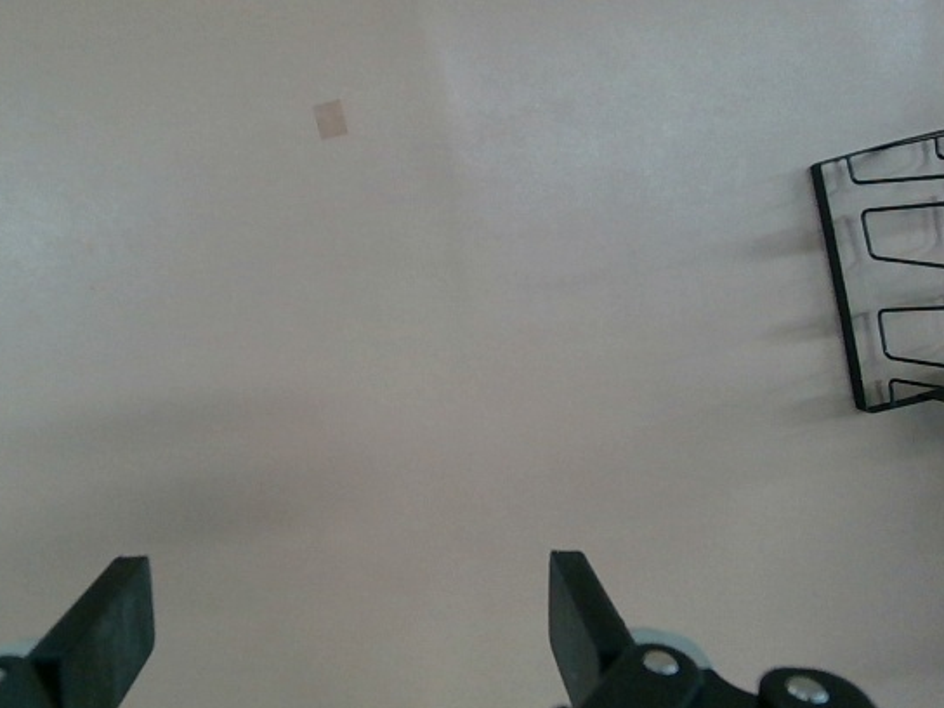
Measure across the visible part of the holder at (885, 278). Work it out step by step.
Real span ≈ 23.1 cm
Opposite edges: (876, 146), (917, 403)
Span in pixels = √((917 − 876)² + (403 − 146)²) = 260 px
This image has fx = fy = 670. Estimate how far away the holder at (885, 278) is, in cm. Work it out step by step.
Depth = focal length × real span / span in pixels = 670 × 23.1 / 260 = 59.5 cm
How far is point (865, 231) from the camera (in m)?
0.58
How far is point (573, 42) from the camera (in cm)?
56.5
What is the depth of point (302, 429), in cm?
59.3
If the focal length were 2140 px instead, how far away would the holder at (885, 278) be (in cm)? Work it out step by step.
Depth = focal length × real span / span in pixels = 2140 × 23.1 / 260 = 190.1 cm
